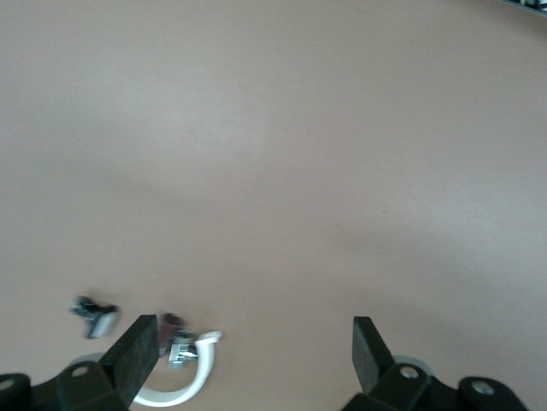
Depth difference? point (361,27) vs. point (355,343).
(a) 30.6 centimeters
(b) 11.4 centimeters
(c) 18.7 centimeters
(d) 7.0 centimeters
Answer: a
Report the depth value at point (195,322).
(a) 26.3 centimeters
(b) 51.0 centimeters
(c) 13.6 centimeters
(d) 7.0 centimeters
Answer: b
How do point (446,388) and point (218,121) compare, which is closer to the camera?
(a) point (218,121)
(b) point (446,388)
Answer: b
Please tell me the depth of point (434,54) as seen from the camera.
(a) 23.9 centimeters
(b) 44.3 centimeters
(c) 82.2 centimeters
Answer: b
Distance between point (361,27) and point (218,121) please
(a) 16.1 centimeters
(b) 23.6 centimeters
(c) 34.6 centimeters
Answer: b
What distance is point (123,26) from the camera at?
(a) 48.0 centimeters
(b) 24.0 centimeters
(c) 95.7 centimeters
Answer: a
